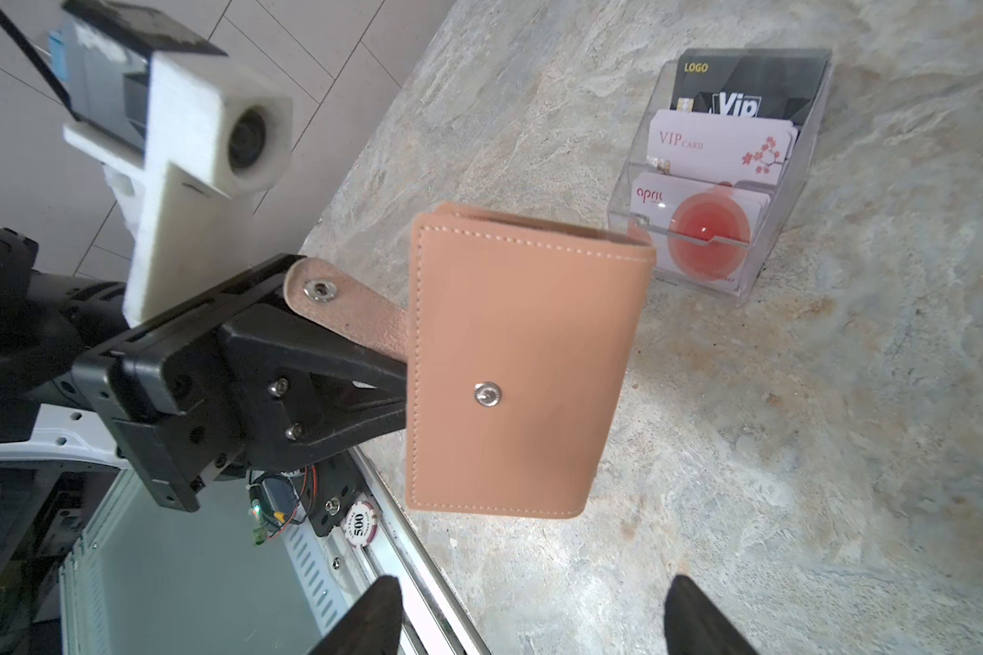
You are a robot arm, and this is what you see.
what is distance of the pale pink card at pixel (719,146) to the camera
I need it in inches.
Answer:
10.3 in
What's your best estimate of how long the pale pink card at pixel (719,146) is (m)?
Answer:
0.089 m
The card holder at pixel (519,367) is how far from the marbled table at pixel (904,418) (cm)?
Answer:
23.7 cm
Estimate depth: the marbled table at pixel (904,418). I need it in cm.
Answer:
22.8 cm
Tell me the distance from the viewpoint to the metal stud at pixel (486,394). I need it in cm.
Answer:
13.7 cm
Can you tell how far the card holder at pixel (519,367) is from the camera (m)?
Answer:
0.134 m
